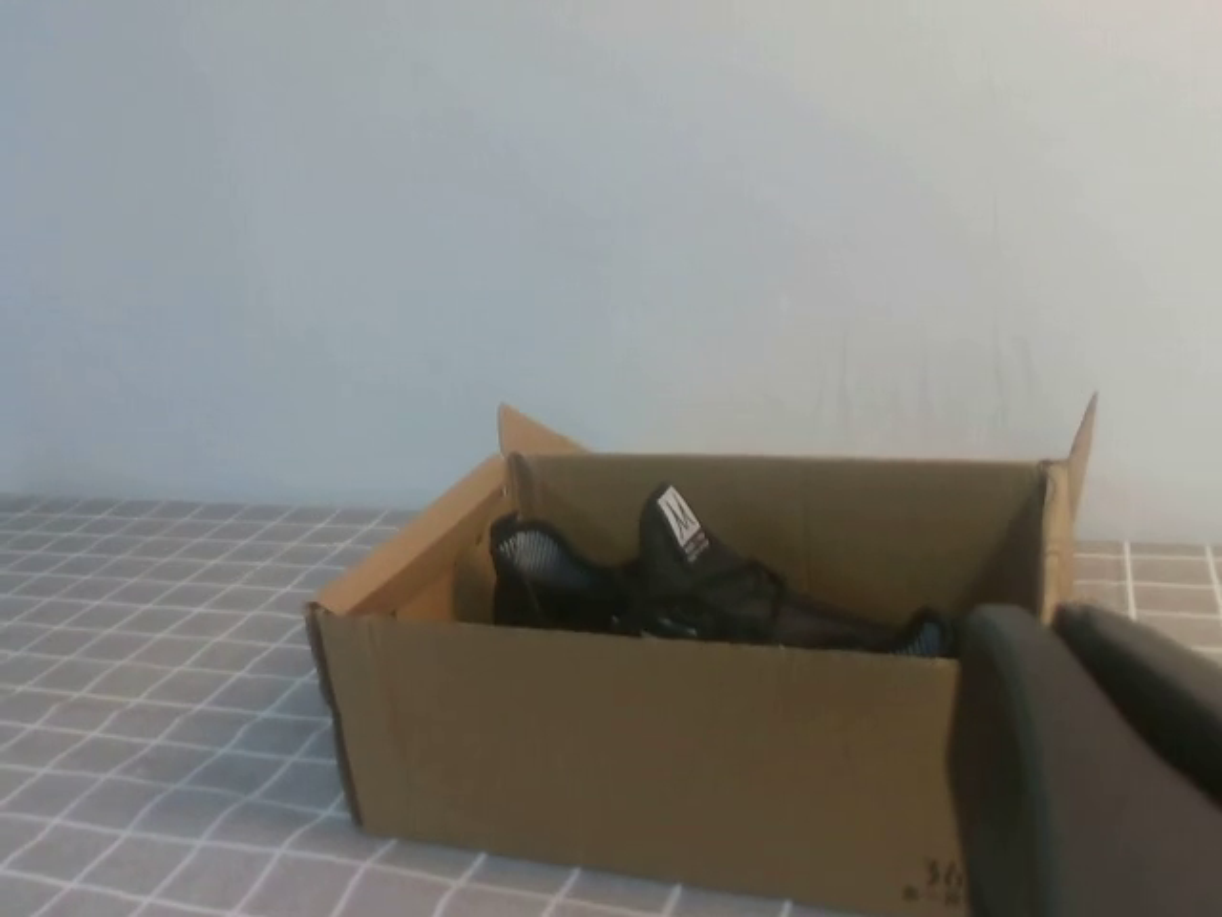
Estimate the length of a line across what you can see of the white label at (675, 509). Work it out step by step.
Real span: about 2.8 cm
Endpoints: (666, 491), (690, 537)
Span in pixels = sqrt((690 - 666)^2 + (537 - 491)^2) = 52 px
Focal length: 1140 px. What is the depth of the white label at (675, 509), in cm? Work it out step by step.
Distance from the camera = focal length * real span / span in pixels = 1140 * 2.8 / 52 = 61.4 cm
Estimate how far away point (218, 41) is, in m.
0.878
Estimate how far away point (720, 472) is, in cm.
65.6
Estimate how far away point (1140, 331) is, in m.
0.739
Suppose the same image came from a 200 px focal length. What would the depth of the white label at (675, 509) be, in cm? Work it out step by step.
Distance from the camera = focal length * real span / span in pixels = 200 * 2.8 / 52 = 10.8 cm
